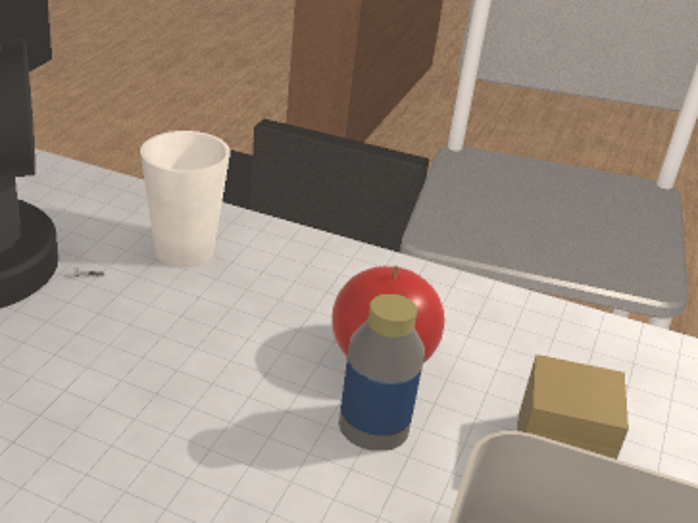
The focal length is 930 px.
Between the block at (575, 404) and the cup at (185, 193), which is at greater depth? the cup
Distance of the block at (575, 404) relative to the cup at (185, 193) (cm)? 34.2 centimeters
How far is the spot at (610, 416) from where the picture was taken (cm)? 62.5 centimeters
